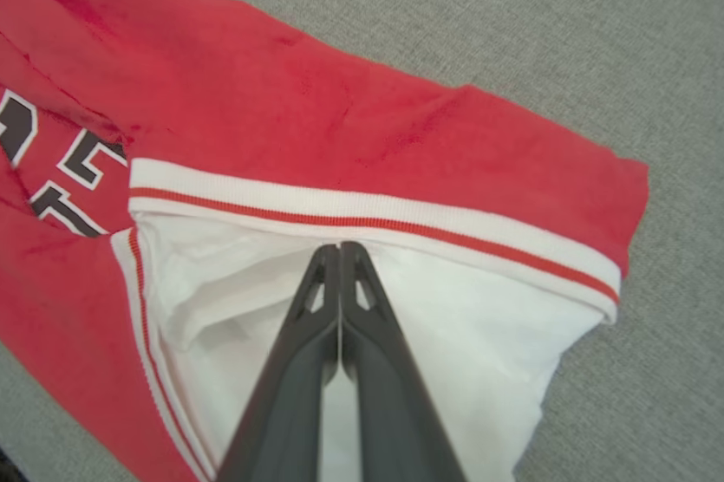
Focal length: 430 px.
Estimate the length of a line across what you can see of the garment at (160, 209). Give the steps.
Actual size ≈ 16.6 cm
Opposite edges: (80, 422), (240, 2)
Apparent size = √((240 − 80)² + (422 − 2)²) = 449 px
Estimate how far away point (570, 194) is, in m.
0.136
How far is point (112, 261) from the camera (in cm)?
15.0
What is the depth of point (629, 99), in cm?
16.8
